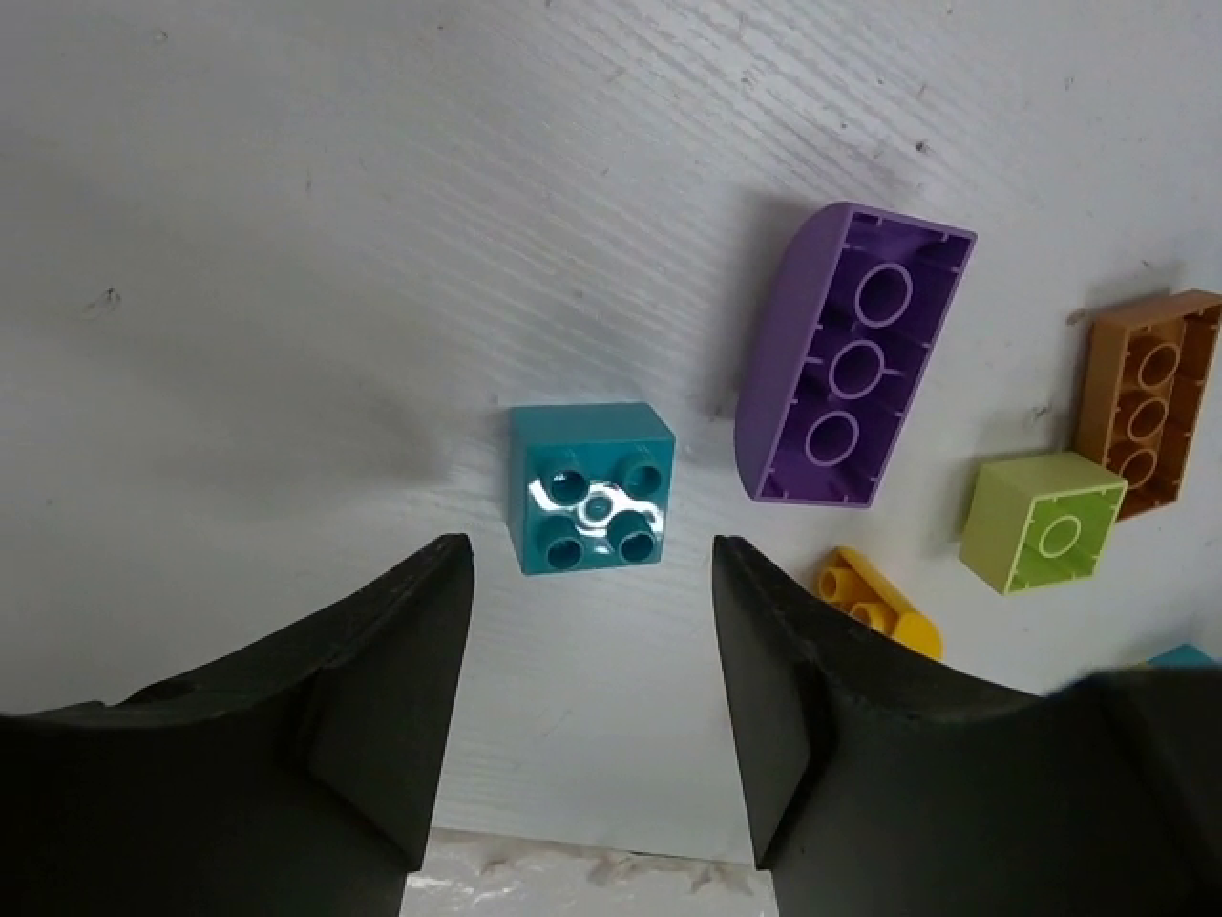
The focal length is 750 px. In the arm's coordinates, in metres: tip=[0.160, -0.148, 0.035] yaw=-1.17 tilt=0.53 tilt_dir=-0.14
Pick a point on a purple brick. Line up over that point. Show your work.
Purple brick: pixel (867, 277)
Spot straight below the gripper: (577, 531)
Offset right in the image ≈ 0.059 m
Offset up in the image ≈ 0.049 m
Image right, in the arm's axes = (cos(yaw), sin(yaw)) = (cos(-1.17), sin(-1.17)) = (0.390, -0.921)
Image up, in the arm's axes = (-sin(yaw), cos(yaw)) = (0.921, 0.390)
Move = offset right * image right + offset up * image up = 0.059 * (0.390, -0.921) + 0.049 * (0.921, 0.390) = (0.068, -0.035) m
Goal = tip + move = (0.160, -0.148) + (0.068, -0.035) = (0.228, -0.183) m
Distance to move = sqrt(0.068^2 + (-0.035)^2) = 0.076 m
Lined up before the move (within 0.02 m)? 0.076 >= 0.02, so no
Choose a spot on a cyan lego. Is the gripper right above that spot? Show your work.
Cyan lego: pixel (592, 467)
Spot straight below the gripper: (577, 531)
Offset right in the image ≈ 0.004 m
Offset up in the image ≈ 0.014 m
Image right, in the arm's axes = (cos(yaw), sin(yaw)) = (cos(-1.17), sin(-1.17)) = (0.390, -0.921)
Image up, in the arm's axes = (-sin(yaw), cos(yaw)) = (0.921, 0.390)
Move = offset right * image right + offset up * image up = 0.004 * (0.390, -0.921) + 0.014 * (0.921, 0.390) = (0.014, 0.002) m
Goal = tip + move = (0.160, -0.148) + (0.014, 0.002) = (0.174, -0.146) m
Distance to move = sqrt(0.014^2 + 0.002^2) = 0.014 m
Lined up (within 0.02 m)? 0.014 < 0.02, so yes
